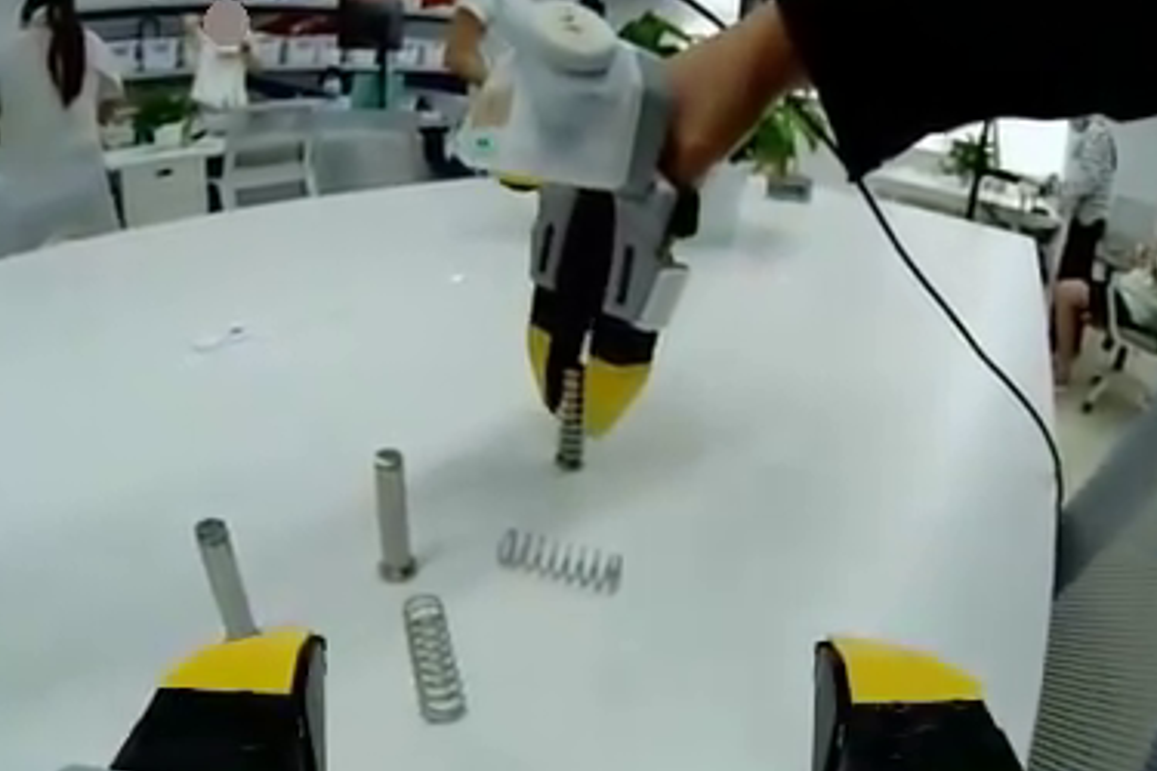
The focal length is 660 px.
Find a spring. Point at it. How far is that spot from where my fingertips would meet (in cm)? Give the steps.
Where the fingertips would meet: at (601, 652), depth ≈ 11.6 cm
Spring: at (581, 565), depth ≈ 27.5 cm
Forward = object depth - fingertip depth = 27.5 - 11.6 = 15.9 cm
Right of the fingertips ≈ -0.4 cm
Down from the fingertips ≈ 3.7 cm
Total distance = √(forward² + right² + down²) = √(15.9² + (-0.4)² + 3.7²) = 16.3 cm
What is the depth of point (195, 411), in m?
0.37
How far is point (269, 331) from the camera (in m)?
0.51
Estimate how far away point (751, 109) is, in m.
0.28
